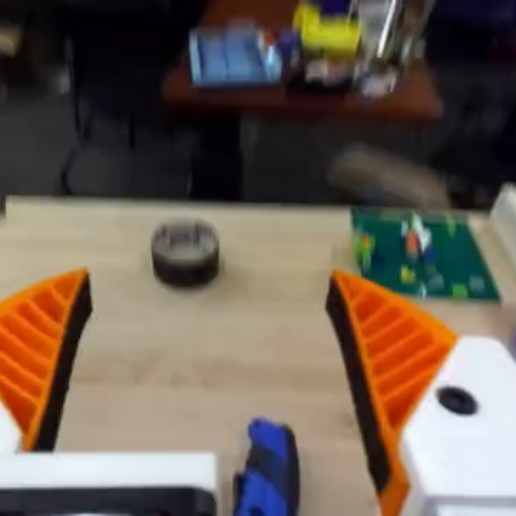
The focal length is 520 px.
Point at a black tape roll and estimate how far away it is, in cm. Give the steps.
Position in the image: (184, 242)
Endpoints: (152, 253), (218, 253)
Size in pixels = 218 - 152 = 66 px
Actual size: about 8.0 cm
Depth = focal length * actual size / size in pixels = 520 * 8.0 / 66 = 63.0 cm
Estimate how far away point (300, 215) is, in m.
0.766
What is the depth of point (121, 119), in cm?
203.7
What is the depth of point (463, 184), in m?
2.221
